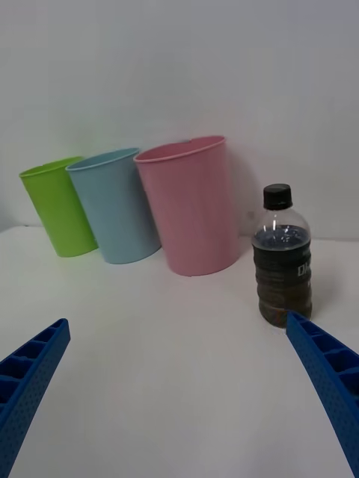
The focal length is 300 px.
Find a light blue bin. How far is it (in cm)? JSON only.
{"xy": [112, 195], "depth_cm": 57.8}
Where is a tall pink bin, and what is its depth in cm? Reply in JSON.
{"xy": [190, 196], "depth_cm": 47.2}
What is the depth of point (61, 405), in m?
0.348
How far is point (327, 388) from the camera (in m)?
0.100
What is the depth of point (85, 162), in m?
0.667
